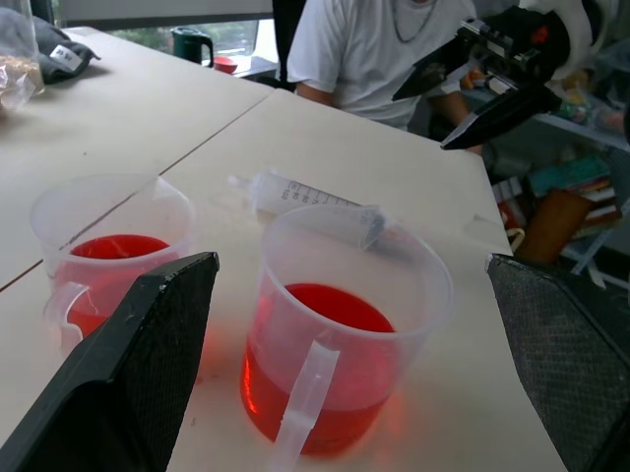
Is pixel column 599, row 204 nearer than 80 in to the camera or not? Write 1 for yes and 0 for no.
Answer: 1
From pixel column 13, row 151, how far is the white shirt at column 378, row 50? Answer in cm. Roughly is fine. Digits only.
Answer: 80
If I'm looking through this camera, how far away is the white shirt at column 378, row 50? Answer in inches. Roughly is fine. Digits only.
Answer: 36
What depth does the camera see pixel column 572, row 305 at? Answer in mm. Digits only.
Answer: 67
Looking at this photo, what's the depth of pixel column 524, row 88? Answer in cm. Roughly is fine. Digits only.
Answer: 26
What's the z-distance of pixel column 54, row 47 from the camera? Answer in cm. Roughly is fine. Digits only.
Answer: 50
